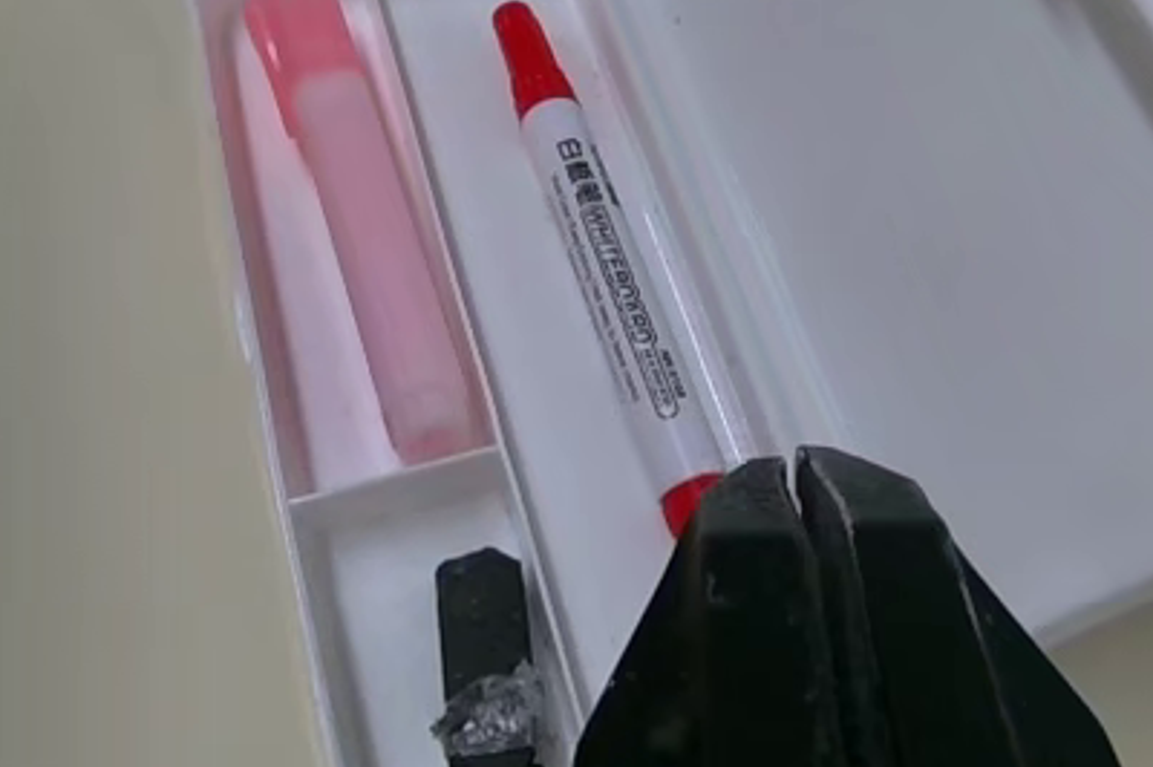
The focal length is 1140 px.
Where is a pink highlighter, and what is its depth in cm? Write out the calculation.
Pixel: (301, 38)
Opposite edges: (326, 219), (405, 192)
Apparent span = √((405 - 326)² + (219 - 192)²) = 83 px
Physical span ≈ 1.7 cm
Distance = focal length × physical span / apparent span = 1140 × 1.7 / 83 = 23.3 cm
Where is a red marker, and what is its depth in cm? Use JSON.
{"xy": [647, 358], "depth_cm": 21.8}
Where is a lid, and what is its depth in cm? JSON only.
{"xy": [1010, 249], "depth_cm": 18.0}
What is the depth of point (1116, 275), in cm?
16.6
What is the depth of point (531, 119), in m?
0.243
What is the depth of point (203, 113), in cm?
24.6
